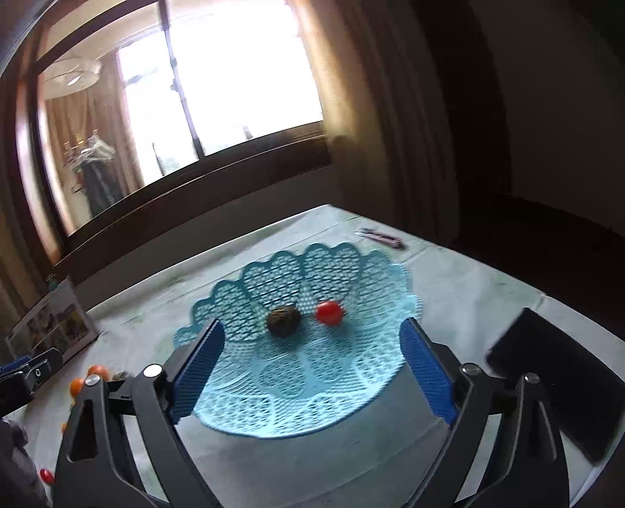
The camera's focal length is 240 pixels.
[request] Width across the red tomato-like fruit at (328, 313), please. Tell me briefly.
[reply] 27 mm, roughly.
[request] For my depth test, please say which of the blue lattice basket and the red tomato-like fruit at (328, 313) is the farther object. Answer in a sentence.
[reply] It's the red tomato-like fruit.
